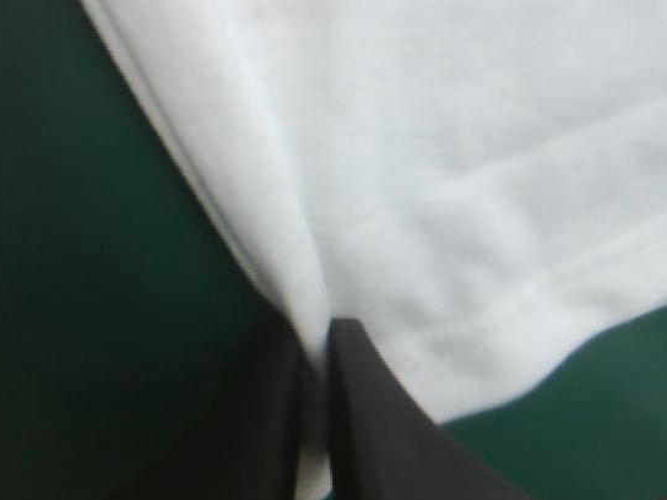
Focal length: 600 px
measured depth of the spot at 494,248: 126 millimeters.
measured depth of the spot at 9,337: 99 millimeters.
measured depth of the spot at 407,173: 114 millimeters.
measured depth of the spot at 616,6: 114 millimeters.
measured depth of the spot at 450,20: 104 millimeters.
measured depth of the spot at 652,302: 147 millimeters.
